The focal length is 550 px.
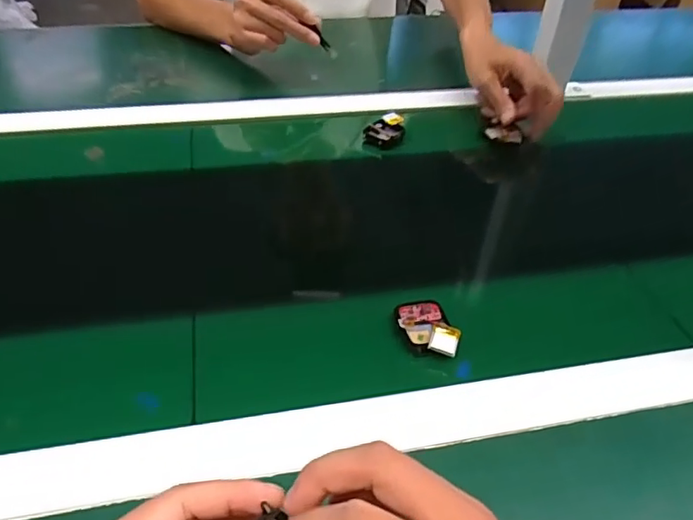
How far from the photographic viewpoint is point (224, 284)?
1.245 m

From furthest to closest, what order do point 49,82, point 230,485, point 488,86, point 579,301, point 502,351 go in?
1. point 502,351
2. point 579,301
3. point 49,82
4. point 488,86
5. point 230,485

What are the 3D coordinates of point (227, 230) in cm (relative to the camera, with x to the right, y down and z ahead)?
(-26.9, -6.6, 123.6)

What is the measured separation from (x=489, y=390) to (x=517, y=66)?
0.363 metres

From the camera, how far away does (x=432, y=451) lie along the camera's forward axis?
0.339m

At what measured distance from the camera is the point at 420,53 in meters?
1.002

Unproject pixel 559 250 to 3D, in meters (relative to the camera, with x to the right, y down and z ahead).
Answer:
(0.418, -0.019, 1.077)

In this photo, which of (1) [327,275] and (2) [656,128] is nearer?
(2) [656,128]

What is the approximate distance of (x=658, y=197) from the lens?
88.0cm

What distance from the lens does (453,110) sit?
659 millimetres

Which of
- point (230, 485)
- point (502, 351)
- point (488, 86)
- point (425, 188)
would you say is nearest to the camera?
point (230, 485)

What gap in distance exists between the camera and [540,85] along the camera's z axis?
60.2 cm

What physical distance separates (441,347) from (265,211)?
2.804 feet

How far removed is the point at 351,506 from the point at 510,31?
1206 mm

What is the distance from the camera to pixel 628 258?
3.244 ft

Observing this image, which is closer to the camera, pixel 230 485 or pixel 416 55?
pixel 230 485

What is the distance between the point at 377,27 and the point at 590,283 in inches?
22.14

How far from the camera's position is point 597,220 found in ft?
3.244

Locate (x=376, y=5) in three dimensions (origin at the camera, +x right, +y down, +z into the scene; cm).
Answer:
(5.1, -43.4, 94.0)

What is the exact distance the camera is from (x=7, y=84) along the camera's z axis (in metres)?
0.706

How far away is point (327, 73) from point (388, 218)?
31.4cm

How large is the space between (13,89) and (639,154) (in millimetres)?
916
